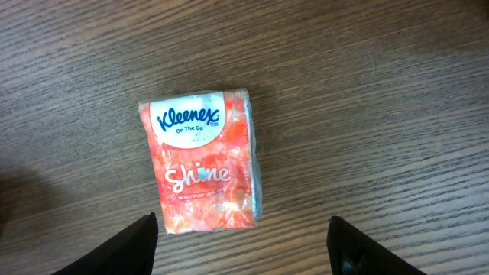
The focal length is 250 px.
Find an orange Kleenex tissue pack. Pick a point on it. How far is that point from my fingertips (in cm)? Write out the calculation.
Where the fingertips would meet: pixel (241, 227), depth ≈ 9.5 cm
Orange Kleenex tissue pack: pixel (203, 160), depth ≈ 12.4 cm
Ahead = object depth − fingertip depth = 12.4 − 9.5 = 2.9 cm
Right of the fingertips ≈ -1.9 cm
Down from the fingertips ≈ -2.3 cm
Total distance = √(ahead² + right² + down²) = √(2.9² + (-1.9)² + (-2.3)²) = 4.2 cm
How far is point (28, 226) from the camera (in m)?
0.17
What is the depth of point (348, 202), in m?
0.15
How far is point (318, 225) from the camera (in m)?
0.16
